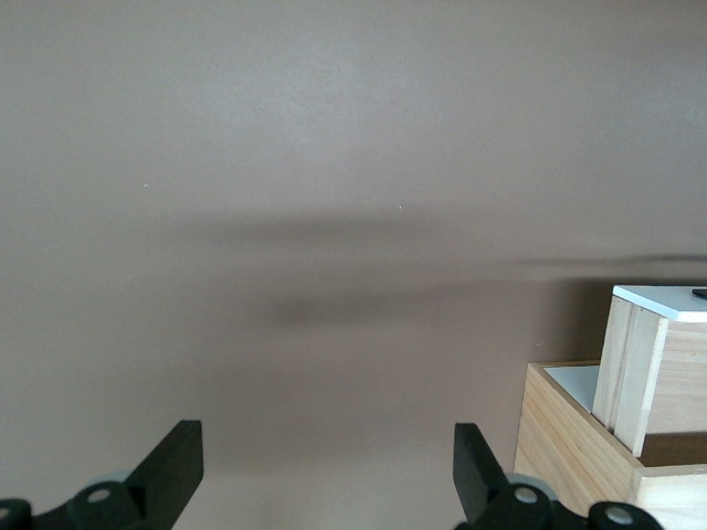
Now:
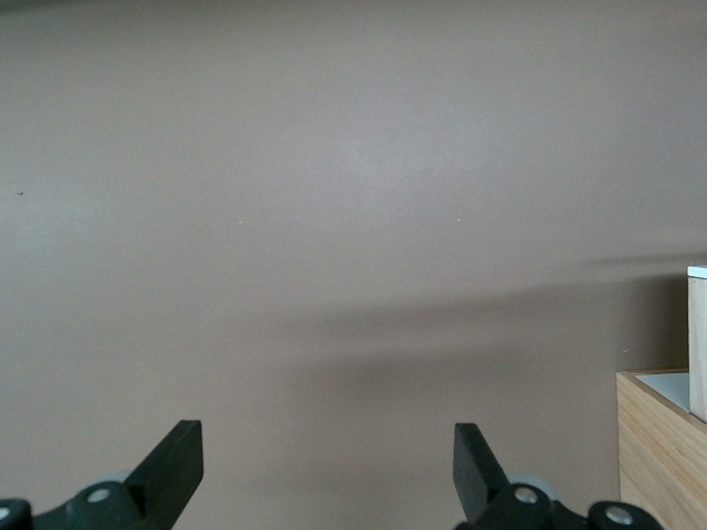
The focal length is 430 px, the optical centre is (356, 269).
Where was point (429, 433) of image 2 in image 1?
[349, 418]
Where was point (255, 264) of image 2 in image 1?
[164, 237]
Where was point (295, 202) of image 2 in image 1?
[216, 168]
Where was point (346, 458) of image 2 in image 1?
[262, 443]
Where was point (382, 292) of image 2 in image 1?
[312, 277]
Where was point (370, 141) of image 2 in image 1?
[311, 106]
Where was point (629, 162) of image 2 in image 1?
[572, 165]
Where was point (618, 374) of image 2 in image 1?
[529, 365]
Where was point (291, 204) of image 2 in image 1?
[210, 170]
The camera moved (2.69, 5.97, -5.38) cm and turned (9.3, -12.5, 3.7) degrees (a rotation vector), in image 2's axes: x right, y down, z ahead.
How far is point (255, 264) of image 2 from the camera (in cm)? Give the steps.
Same point in image 1: (164, 237)
Lens distortion: small
With the camera's turn undone = (164, 237) rotated by (-9.3, 12.5, -3.7) degrees = (268, 316)
Shift in y = 316 - 264 = 52 px
Pixels from centre = 316 - 269 = 47 px
Depth = (focal length × move down - pixels from centre × move ahead) / shift = (430 × 5.97 - 47 × (-5.38)) / 52 = (2567.1 - (-252.86)) / 52 = 2819.96 / 52 = 54.2 cm
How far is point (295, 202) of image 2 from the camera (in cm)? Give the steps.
Same point in image 1: (216, 168)
Lens distortion: small
With the camera's turn undone = (216, 168) rotated by (-9.3, 12.5, -3.7) degrees = (313, 248)
Shift in y = 248 - 202 = 46 px
Pixels from centre = 248 - 269 = -21 px
Depth = (focal length × move down - pixels from centre × move ahead) / shift = (430 × 5.97 - (-21) × (-5.38)) / 46 = (2567.1 - 112.98) / 46 = 2454.12 / 46 = 53.4 cm
